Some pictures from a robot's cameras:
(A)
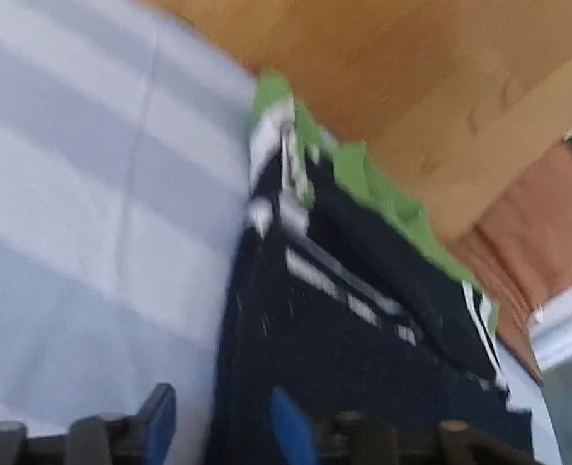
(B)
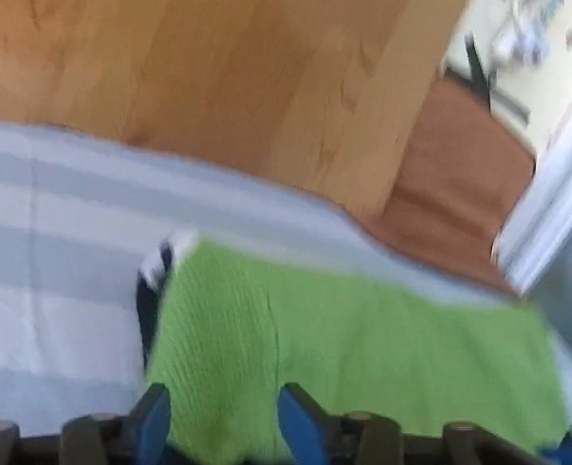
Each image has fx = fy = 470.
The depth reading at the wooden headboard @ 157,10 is 418 millimeters.
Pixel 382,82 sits 552 millimeters from the camera.
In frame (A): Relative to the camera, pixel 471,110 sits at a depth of 502 millimeters.
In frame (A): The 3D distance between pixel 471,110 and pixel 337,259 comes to 308 millimeters.
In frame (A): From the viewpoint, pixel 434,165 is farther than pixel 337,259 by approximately 237 millimeters.
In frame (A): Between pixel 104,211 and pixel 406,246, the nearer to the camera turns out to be pixel 104,211.
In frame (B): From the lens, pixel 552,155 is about 746 millimeters away.
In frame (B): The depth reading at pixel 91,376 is 192 millimeters.
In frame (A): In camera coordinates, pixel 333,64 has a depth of 467 millimeters.
